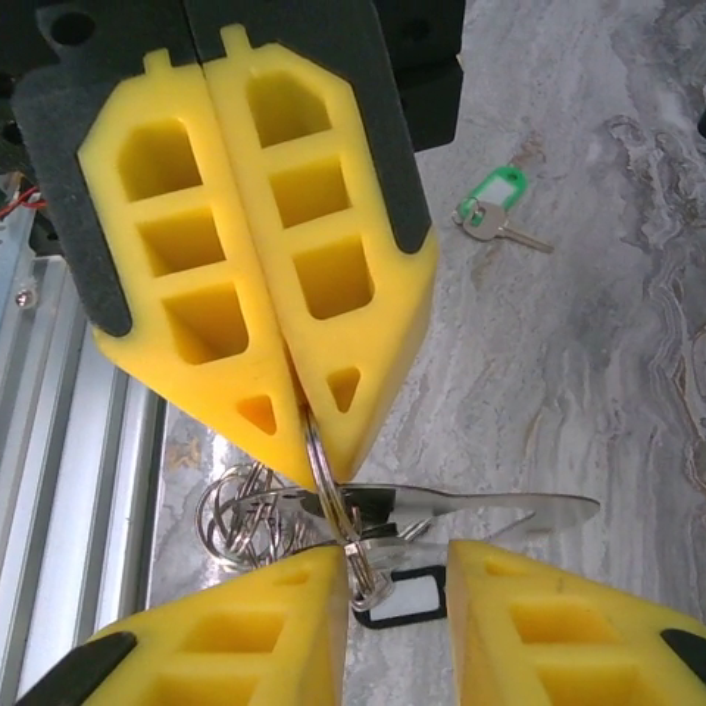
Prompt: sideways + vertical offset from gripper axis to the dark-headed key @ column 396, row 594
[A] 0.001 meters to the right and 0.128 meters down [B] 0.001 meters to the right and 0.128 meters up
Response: A

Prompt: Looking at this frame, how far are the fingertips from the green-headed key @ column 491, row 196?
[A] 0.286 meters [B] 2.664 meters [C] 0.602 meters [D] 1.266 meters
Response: A

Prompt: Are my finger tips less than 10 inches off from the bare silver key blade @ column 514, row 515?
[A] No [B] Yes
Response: B

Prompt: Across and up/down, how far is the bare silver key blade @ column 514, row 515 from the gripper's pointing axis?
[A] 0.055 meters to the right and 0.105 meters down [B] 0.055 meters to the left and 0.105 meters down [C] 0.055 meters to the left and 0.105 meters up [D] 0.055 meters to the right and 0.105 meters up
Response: A

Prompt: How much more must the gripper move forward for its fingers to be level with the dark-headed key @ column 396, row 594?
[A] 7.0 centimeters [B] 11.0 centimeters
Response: B

